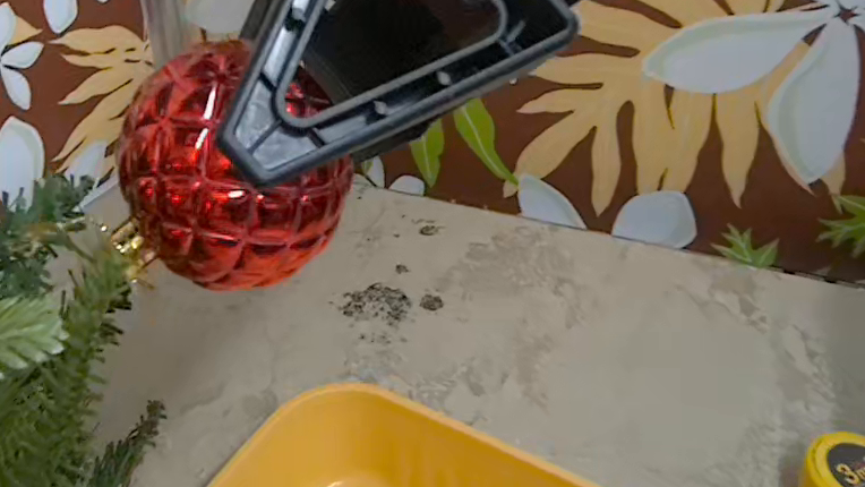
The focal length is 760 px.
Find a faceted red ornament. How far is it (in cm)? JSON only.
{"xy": [231, 233], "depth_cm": 16.2}
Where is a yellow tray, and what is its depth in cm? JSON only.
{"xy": [359, 478], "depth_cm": 45.6}
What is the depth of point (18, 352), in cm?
15.0
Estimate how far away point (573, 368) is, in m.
0.537
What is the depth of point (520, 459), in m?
0.395
